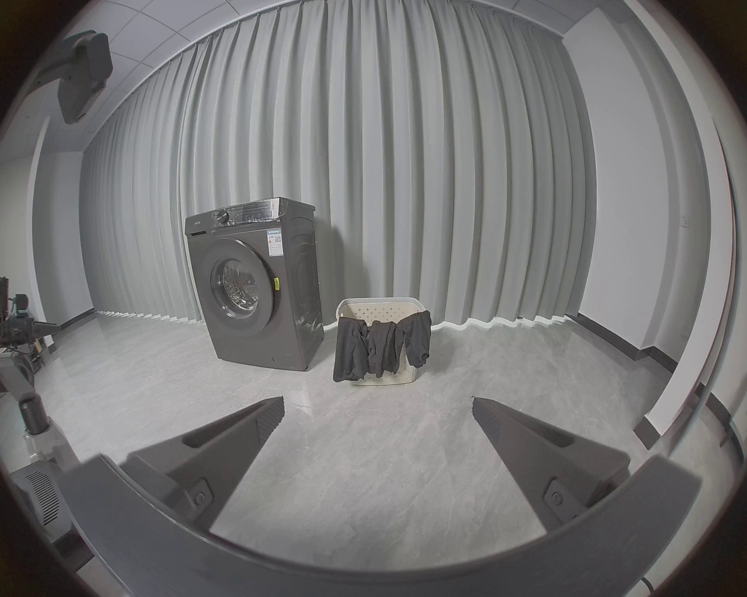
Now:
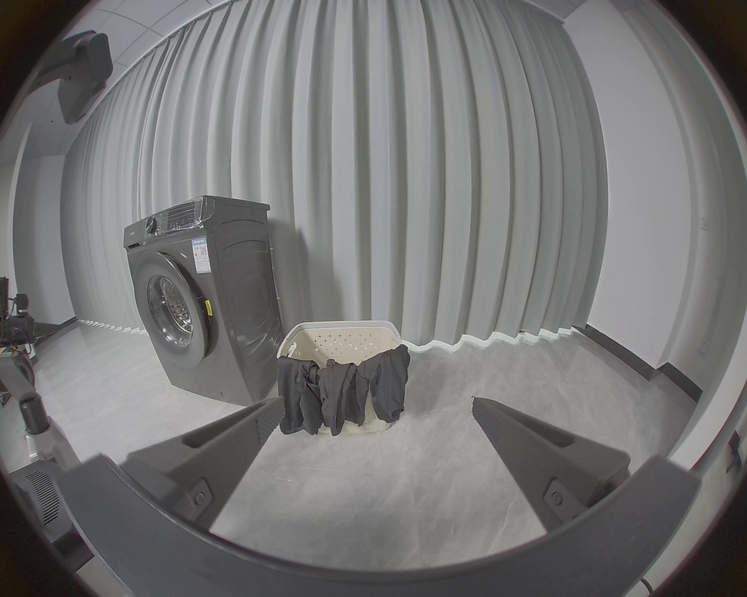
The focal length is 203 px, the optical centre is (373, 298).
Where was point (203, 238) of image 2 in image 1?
[278, 229]
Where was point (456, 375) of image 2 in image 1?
[463, 347]
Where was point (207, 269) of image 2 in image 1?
[280, 253]
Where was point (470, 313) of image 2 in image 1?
[474, 300]
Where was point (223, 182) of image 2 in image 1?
[266, 183]
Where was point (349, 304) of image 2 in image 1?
[376, 290]
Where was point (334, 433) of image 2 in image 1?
[377, 378]
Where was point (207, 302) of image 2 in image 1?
[276, 279]
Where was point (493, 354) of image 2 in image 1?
[494, 334]
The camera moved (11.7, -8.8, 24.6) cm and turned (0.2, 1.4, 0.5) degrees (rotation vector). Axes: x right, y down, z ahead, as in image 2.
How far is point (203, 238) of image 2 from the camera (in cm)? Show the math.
Match in image 1: (278, 229)
Lens distortion: too large to triangulate
Depth ≈ 49.3 cm
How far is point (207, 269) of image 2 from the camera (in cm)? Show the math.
Match in image 1: (280, 253)
Lens distortion: too large to triangulate
Depth ≈ 52.6 cm
